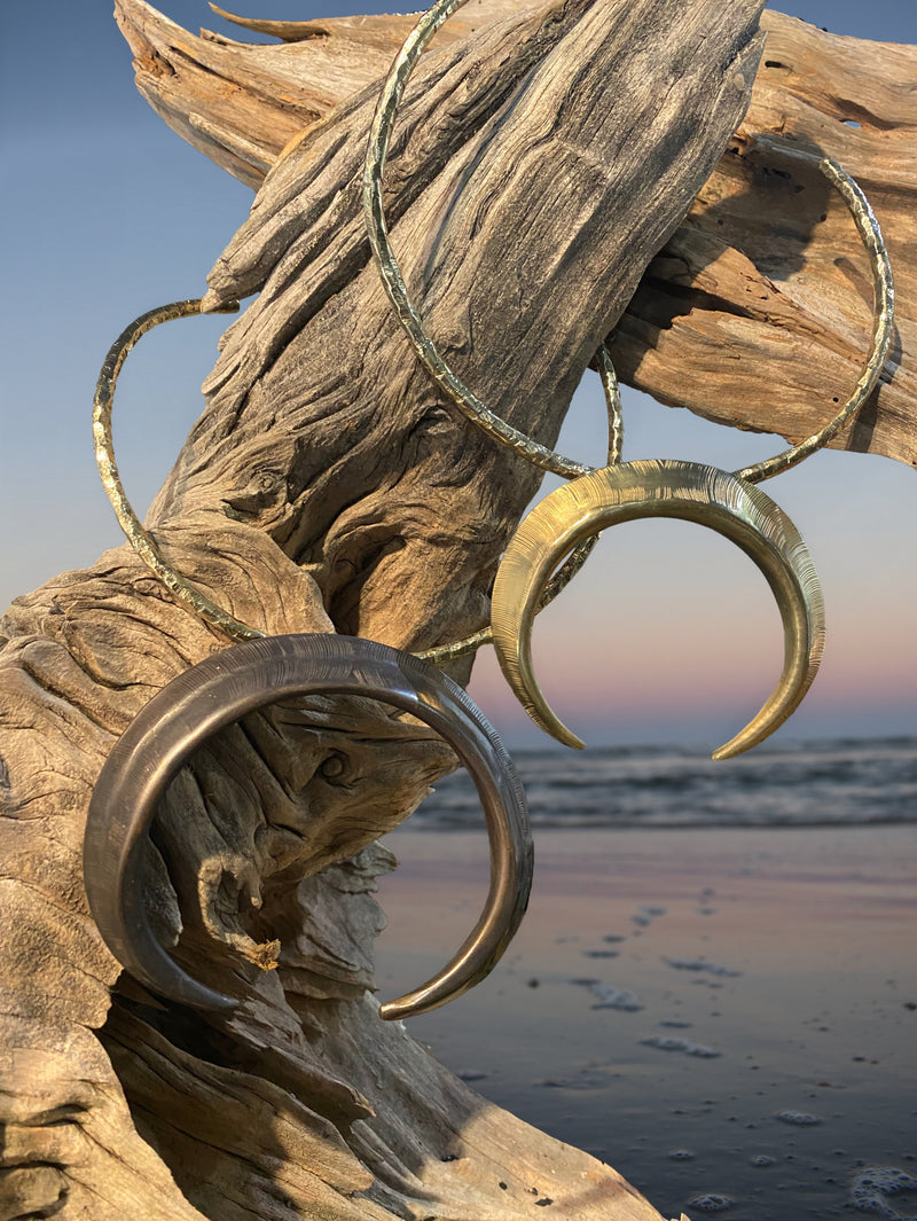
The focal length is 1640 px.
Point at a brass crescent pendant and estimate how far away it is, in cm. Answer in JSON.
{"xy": [244, 696], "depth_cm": 35.2}
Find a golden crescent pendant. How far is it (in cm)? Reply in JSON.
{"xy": [661, 502], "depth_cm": 36.8}
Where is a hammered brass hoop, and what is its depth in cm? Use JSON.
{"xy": [181, 580], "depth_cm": 38.5}
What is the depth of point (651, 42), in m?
0.425
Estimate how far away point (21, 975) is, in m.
0.348
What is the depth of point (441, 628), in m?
0.437
